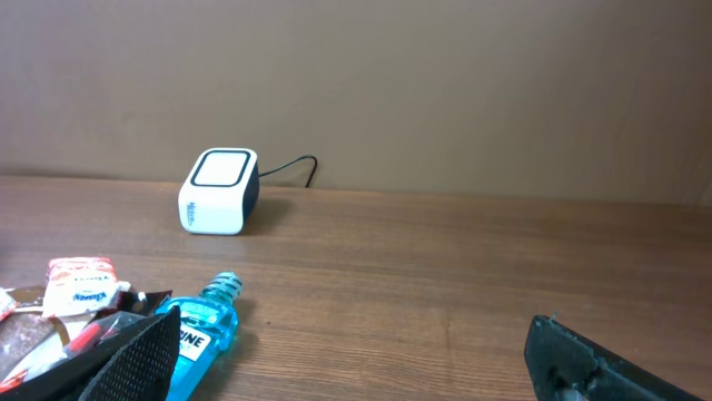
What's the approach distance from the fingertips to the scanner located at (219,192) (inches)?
14.5 inches
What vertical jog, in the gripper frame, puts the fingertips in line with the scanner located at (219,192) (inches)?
4.7 inches down
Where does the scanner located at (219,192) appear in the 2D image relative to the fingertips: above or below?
above
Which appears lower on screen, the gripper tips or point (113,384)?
point (113,384)
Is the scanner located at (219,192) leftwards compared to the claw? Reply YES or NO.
YES
